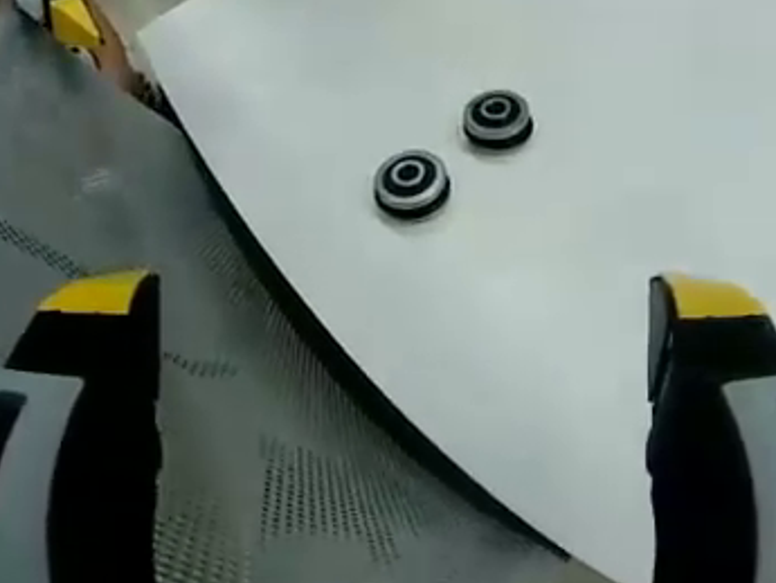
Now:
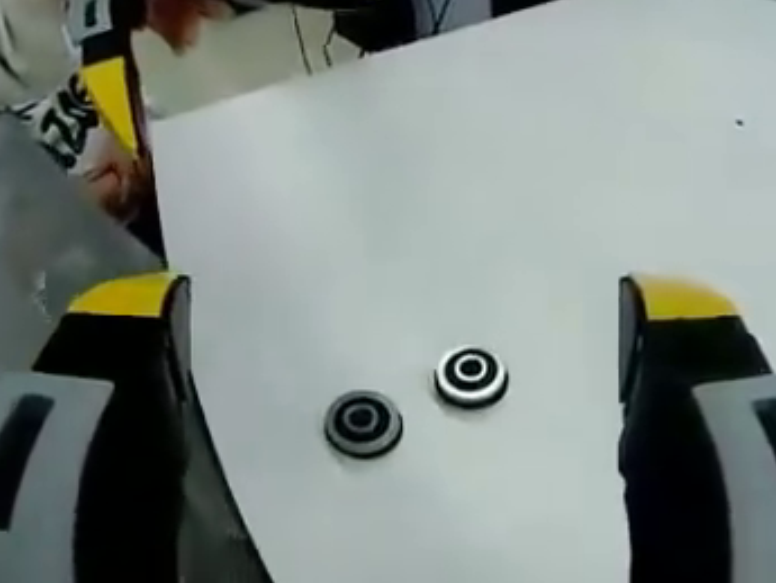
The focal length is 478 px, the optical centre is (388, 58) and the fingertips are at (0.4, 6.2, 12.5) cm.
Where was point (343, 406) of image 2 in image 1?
[388, 167]
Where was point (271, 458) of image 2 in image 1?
[329, 245]
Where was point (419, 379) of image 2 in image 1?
[447, 132]
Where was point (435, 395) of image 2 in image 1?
[465, 142]
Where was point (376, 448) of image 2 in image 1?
[427, 202]
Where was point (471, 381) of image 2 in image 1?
[498, 119]
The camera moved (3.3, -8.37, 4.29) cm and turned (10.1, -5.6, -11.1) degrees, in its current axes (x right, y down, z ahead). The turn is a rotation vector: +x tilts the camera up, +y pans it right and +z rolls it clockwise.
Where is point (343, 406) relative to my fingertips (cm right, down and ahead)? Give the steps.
In image 1: (388, 167)
Lens distortion: too large to triangulate
Depth by eye ≈ 21.8 cm
Right of the camera ≈ -2.6 cm
Down from the camera ≈ 19.8 cm
From the fingertips = (right, down, depth) - fingertips = (-2.6, 19.8, 21.8) - (0.4, 6.2, 12.5) = (-3.0, 13.6, 9.3) cm
Between the fingers? no
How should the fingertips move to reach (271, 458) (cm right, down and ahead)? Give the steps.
In image 1: (329, 245)
Lens distortion: too large to triangulate
Depth by eye ≈ 19.8 cm
Right of the camera ≈ -6.8 cm
Down from the camera ≈ 23.2 cm
From the fingertips = (right, down, depth) - fingertips = (-6.8, 23.2, 19.8) - (0.4, 6.2, 12.5) = (-7.2, 17.0, 7.3) cm
Between the fingers? no
